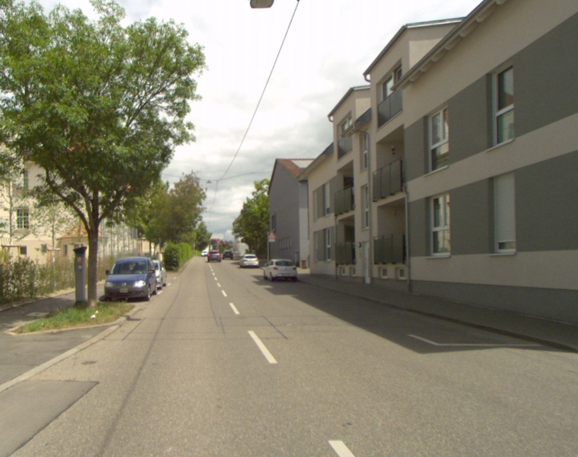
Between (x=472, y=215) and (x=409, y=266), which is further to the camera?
(x=409, y=266)

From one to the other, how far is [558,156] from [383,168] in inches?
400

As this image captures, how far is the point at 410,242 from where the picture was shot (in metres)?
17.9

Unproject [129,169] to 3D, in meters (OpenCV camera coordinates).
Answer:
(-4.12, -1.53, 10.53)

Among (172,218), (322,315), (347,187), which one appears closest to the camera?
(322,315)

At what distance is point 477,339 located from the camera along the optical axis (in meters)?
10.0

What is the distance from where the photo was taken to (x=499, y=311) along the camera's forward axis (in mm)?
13028

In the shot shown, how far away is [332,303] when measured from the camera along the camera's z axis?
1635 centimetres

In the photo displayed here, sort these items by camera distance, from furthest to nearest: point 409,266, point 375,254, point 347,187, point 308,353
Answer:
point 347,187, point 375,254, point 409,266, point 308,353

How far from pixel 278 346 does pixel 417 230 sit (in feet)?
34.7

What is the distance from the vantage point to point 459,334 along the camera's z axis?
35.0ft

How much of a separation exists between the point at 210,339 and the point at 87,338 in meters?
2.67

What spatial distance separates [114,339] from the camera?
8.56m

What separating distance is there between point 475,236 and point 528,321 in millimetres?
3128

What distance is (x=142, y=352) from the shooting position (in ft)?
24.7

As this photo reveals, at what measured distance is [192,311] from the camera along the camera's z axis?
44.9 feet

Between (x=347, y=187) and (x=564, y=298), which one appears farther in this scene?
(x=347, y=187)

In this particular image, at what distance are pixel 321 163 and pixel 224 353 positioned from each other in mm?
23674

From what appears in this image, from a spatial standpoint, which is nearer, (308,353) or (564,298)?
(308,353)

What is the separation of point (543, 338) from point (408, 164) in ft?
32.0

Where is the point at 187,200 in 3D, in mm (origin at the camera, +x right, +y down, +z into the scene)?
(-10052, -2741, 41029)

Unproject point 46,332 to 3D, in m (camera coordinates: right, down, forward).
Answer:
(-5.47, 2.32, 8.64)

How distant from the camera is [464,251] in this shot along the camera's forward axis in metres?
14.7
